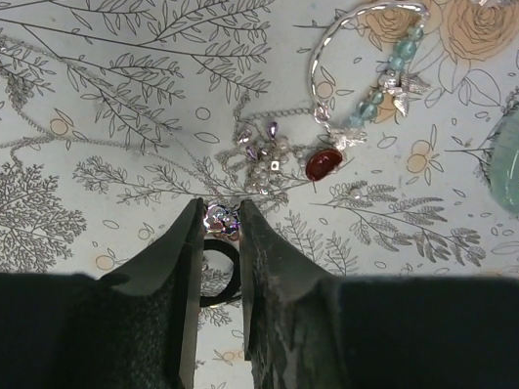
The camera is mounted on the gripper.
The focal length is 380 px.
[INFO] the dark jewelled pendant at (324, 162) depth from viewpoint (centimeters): 17.9
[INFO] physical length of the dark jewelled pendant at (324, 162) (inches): 0.7
